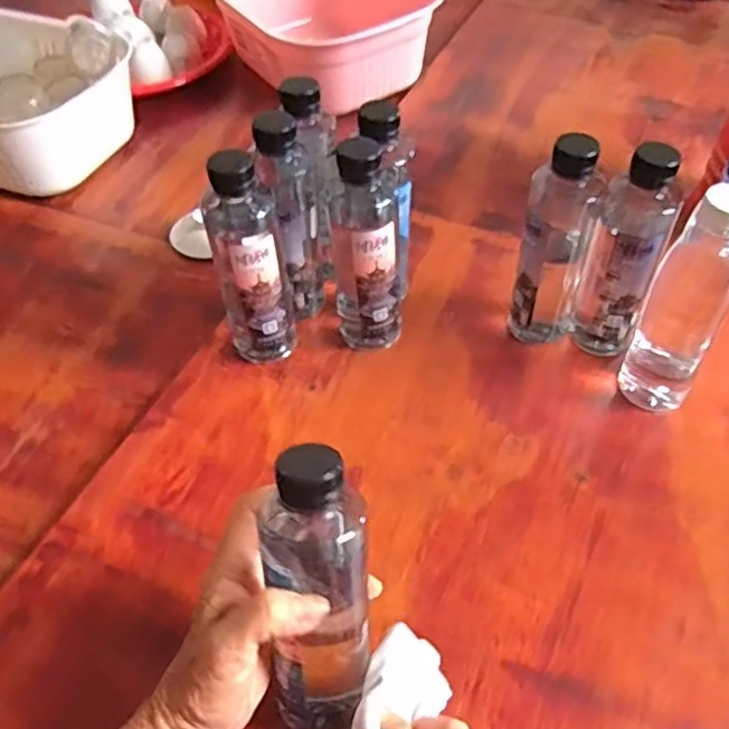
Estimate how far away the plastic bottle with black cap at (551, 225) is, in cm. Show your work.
Edge pixels: (579, 132), (529, 343)
True span ≈ 17.1 cm
Apparent span = √((579 − 529)² + (343 − 132)²) = 217 px
Focal length ≈ 710 px
Depth = focal length × true span / apparent span = 710 × 17.1 / 217 = 55.9 cm
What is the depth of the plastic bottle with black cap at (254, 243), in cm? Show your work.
Edge pixels: (224, 149), (273, 362)
True span ≈ 16.9 cm
Apparent span = √((273 − 224)² + (362 − 149)²) = 219 px
Depth = focal length × true span / apparent span = 710 × 16.9 / 219 = 54.8 cm
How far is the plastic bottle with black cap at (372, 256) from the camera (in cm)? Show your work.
Edge pixels: (360, 136), (375, 349)
True span ≈ 16.7 cm
Apparent span = √((375 − 360)² + (349 − 136)²) = 214 px
Depth = focal length × true span / apparent span = 710 × 16.7 / 214 = 55.4 cm
